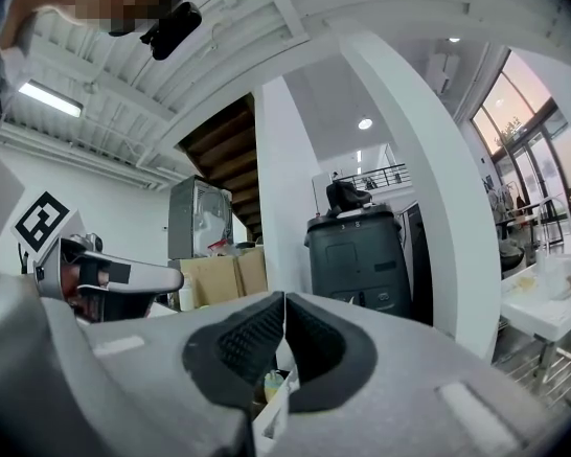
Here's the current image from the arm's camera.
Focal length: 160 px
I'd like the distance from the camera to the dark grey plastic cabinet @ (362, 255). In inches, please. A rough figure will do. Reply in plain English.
Looks like 31 inches.
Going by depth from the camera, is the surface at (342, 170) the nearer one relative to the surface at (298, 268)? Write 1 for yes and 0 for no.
0
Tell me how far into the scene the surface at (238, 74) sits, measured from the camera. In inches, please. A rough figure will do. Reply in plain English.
It's 39 inches away.
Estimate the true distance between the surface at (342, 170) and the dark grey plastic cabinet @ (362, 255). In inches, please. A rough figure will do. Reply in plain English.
Straight line: 245 inches.
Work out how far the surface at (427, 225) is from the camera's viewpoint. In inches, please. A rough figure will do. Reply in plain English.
That's 23 inches.
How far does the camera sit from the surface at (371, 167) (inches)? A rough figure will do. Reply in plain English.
223 inches, roughly.
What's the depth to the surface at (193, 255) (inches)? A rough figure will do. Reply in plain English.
Looks like 52 inches.
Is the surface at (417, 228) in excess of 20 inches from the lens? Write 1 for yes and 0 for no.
1
